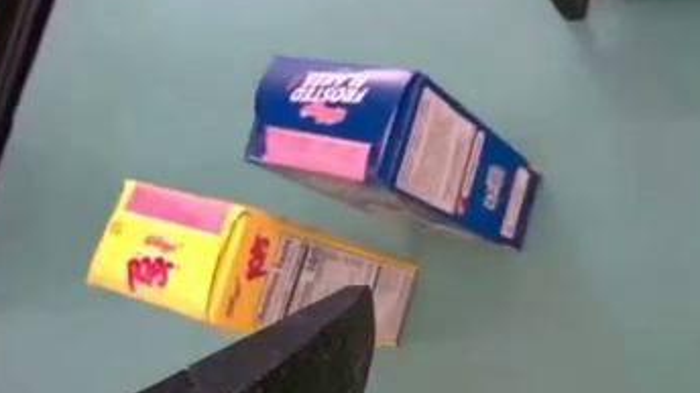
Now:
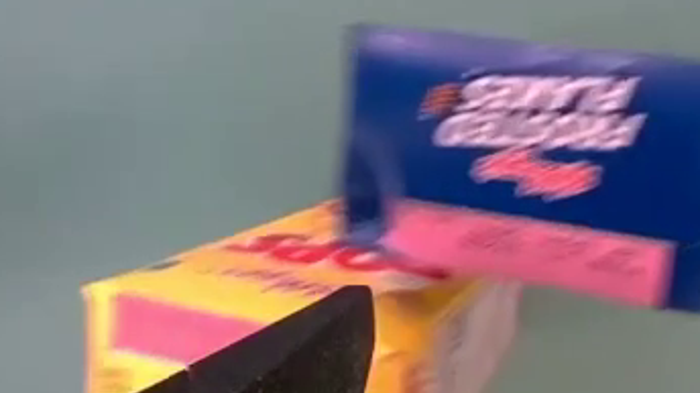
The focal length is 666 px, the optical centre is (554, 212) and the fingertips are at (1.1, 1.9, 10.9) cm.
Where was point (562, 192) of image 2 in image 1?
[331, 122]
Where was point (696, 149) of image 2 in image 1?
[388, 104]
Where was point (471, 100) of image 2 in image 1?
[306, 82]
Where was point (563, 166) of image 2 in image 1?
[333, 110]
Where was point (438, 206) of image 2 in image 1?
[285, 129]
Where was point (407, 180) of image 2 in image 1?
[276, 117]
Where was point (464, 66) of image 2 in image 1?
[309, 69]
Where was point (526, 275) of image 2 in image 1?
[313, 164]
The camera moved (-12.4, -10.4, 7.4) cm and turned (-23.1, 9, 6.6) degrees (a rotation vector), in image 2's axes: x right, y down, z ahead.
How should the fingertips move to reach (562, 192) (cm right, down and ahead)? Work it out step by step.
In image 1: (331, 122)
Lens distortion: small
Corrected for the turn = (331, 122) rotated by (23.1, -9, -6.6) degrees = (132, -163)
Parallax in x = 132 - 562 = -430 px
Pixels from centre = 132 - 554 = -422 px
Depth = (focal length * move right - pixels from centre * move ahead) / parallax = (666 * (-12.4) - (-422) * 7.4) / (-430) = (-8258.4 - (-3122.8)) / (-430) = -5135.6 / (-430) = 11.9 cm
Right of the camera = (x - centre x) * depth / focal length = (562 - 554) * 11.9 / 666 = 0.1 cm
Down from the camera = (y - centre y) * depth / focal length = (192 - 212) * 11.9 / 666 = -0.4 cm
From the fingertips = (right, down, depth) - fingertips = (0.1, -0.4, 11.9) - (1.1, 1.9, 10.9) = (-1.0, -2.3, 1.0) cm
Between the fingers? no
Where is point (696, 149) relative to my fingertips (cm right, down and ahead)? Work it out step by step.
In image 1: (388, 104)
Lens distortion: small
Corrected for the turn = (388, 104) rotated by (23.1, -9, -6.6) degrees = (199, -193)
Parallax in x = 199 - 696 = -497 px
Pixels from centre = 199 - 554 = -355 px
Depth = (focal length * move right - pixels from centre * move ahead) / parallax = (666 * (-12.4) - (-355) * 7.4) / (-497) = (-8258.4 - (-2627)) / (-497) = -5631.4 / (-497) = 11.3 cm
Right of the camera = (x - centre x) * depth / focal length = (696 - 554) * 11.3 / 666 = 2.4 cm
Down from the camera = (y - centre y) * depth / focal length = (149 - 212) * 11.3 / 666 = -1.1 cm
From the fingertips = (right, down, depth) - fingertips = (2.4, -1.1, 11.3) - (1.1, 1.9, 10.9) = (1.3, -3.0, 0.4) cm
Between the fingers? no
